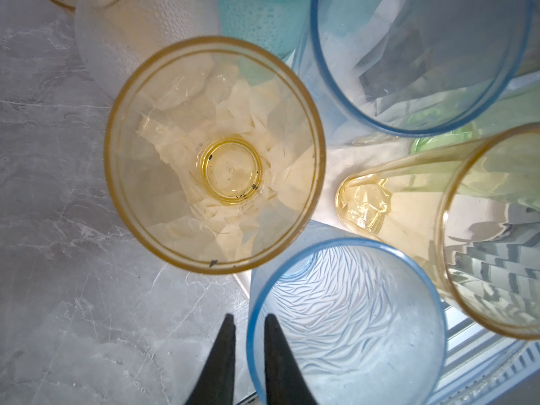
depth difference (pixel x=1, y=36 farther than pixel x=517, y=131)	9.3 cm.
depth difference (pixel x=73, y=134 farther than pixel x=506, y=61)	11.0 cm.
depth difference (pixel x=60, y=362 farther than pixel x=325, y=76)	13.7 cm.
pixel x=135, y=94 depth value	7.8 cm.
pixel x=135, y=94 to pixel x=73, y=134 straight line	19.2 cm.
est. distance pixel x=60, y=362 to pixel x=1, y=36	30.9 cm.
